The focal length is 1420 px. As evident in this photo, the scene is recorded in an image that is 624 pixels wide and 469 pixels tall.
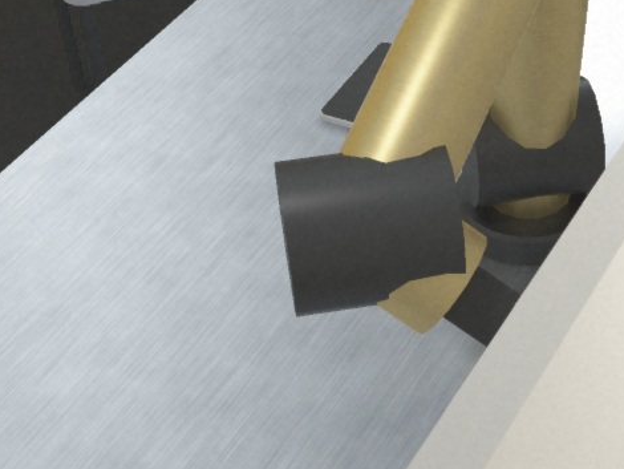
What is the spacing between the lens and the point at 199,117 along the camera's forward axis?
1499mm

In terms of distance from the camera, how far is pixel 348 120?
1.46 meters

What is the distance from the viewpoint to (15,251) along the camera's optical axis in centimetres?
136.5

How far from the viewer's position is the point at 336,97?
1.49 m

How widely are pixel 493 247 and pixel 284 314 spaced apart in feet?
0.65

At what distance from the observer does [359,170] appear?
0.93m

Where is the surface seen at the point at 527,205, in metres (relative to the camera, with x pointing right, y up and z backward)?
(0.195, 0.026, -1.277)

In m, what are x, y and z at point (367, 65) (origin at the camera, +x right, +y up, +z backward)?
(0.059, 0.182, -1.530)

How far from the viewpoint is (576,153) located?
1.23 m

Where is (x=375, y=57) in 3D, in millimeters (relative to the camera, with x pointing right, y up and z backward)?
(68, 192, -1540)

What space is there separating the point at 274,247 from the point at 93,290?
0.17 meters

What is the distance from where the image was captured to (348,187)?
917 millimetres

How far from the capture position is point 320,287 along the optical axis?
92.1 cm

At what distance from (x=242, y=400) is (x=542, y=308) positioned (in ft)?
2.52

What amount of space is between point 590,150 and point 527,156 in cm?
5.6

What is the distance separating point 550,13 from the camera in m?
1.11
